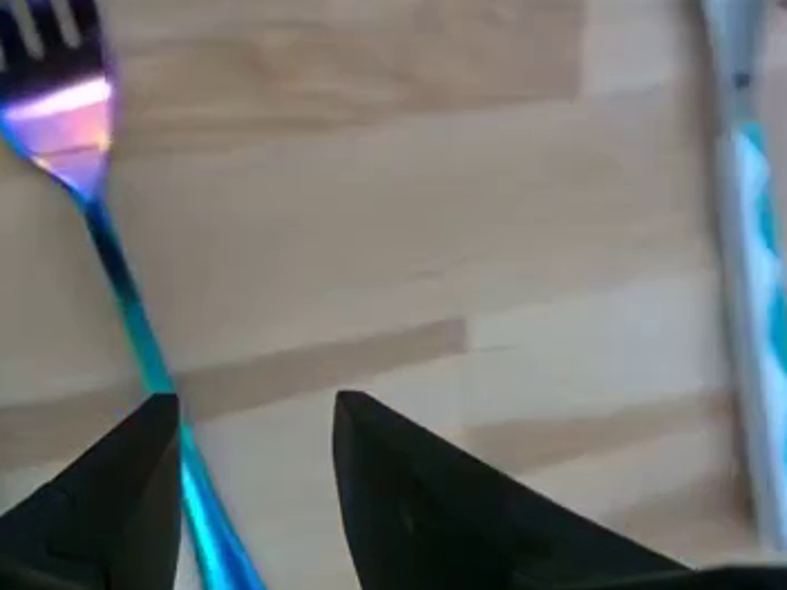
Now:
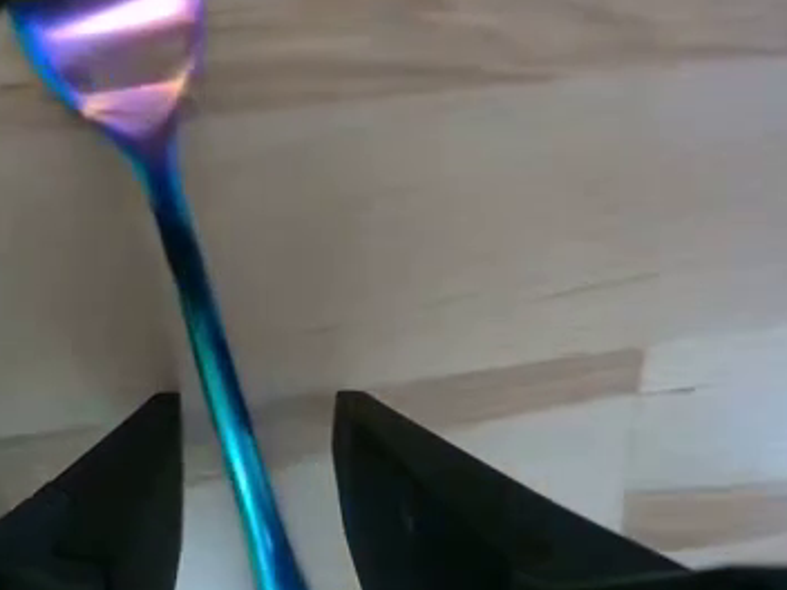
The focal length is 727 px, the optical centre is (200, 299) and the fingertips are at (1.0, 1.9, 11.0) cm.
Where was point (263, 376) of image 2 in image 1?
[181, 351]
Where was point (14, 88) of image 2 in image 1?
out of view
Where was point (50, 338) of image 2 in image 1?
[20, 331]
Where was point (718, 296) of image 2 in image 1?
[515, 276]
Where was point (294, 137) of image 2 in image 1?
[190, 175]
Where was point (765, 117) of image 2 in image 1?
[533, 145]
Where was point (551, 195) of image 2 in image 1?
[384, 208]
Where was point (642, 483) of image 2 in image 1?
[476, 419]
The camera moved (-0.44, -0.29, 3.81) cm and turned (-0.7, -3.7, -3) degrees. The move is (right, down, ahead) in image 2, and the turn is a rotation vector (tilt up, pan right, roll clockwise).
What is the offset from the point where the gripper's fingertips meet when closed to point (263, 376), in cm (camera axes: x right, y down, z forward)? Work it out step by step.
In image 1: (181, 351)
Lens distortion: small
Without the rotation = (181, 351) rotated by (0.7, 3.7, 3) degrees = (225, 342)
Disparity in x = 225 - 263 = -38 px
Pixels from centre = 225 - 200 = 25 px
Depth = (focal length × move right - pixels from centre × move ahead) / disparity = (727 × (-0.44) - 25 × 3.81) / (-38) = (-319.88 - 95.25) / (-38) = -415.13 / (-38) = 10.9 cm
Right of the camera = (x - centre x) × depth / focal length = (263 - 200) × 10.9 / 727 = 0.9 cm
Down from the camera = (y - centre y) × depth / focal length = (376 - 299) × 10.9 / 727 = 1.2 cm
Offset = (right, down, depth) - fingertips = (0.9, 1.2, 10.9) - (1.0, 1.9, 11.0) = (-0.1, -0.7, -0.1) cm
Between the fingers? yes
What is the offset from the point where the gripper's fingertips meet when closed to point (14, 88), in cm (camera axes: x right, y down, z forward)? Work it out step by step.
In image 1: out of view, so can't triangulate
Depth ≈ 9.3 cm
Right of the camera = (x - centre x) × depth / focal length = (14 - 200) × 9.3 / 727 = -2.4 cm
Down from the camera = (y - centre y) × depth / focal length = (88 - 299) × 9.3 / 727 = -2.7 cm
Offset = (right, down, depth) - fingertips = (-2.4, -2.7, 9.3) - (1.0, 1.9, 11.0) = (-3.4, -4.6, -1.7) cm
Between the fingers? no
